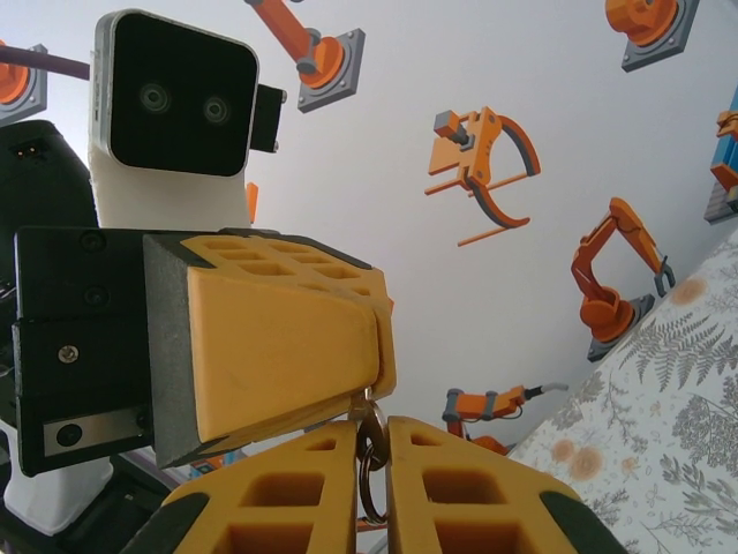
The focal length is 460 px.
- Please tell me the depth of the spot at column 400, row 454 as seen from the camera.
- about 7.5 centimeters
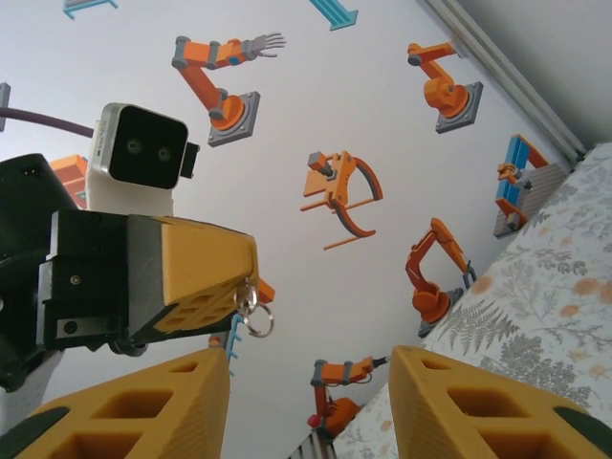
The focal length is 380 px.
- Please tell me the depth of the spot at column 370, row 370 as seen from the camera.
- about 73.2 centimeters
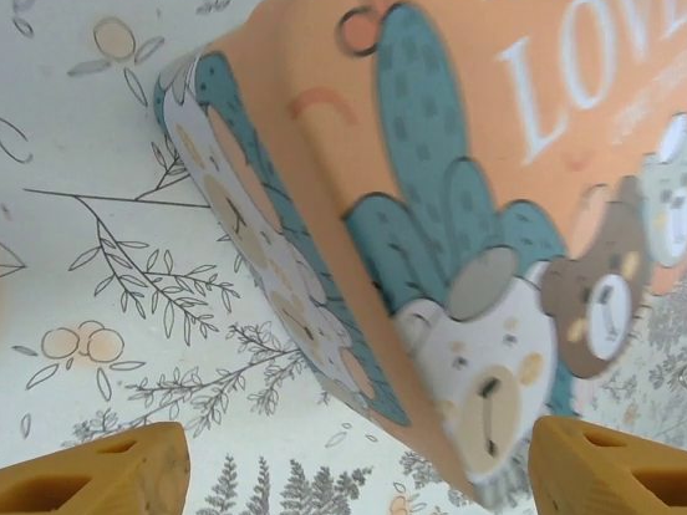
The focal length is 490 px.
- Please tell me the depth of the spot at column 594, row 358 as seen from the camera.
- about 13.7 centimeters
